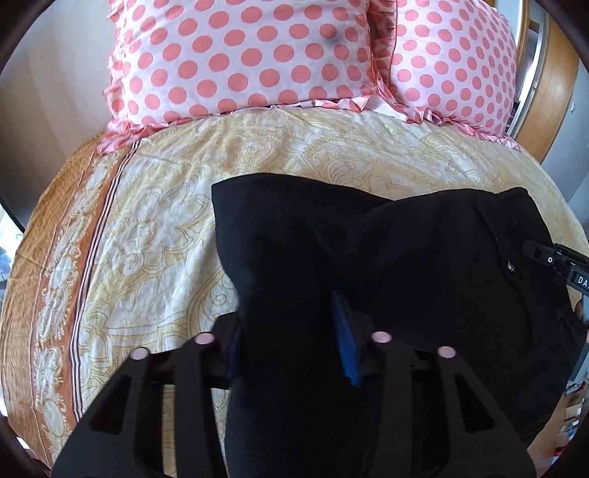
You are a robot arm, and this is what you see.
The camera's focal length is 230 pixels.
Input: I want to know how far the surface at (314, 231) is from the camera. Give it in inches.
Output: About 4.9 inches from the camera.
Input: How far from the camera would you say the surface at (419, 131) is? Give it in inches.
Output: Roughly 10.7 inches from the viewpoint.
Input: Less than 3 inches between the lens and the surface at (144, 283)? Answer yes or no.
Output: No
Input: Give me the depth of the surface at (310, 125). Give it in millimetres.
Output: It's roughly 255 millimetres from the lens.
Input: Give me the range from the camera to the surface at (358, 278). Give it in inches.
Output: Roughly 4.7 inches from the viewpoint.
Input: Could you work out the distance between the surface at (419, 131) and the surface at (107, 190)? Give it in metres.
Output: ~0.426 metres
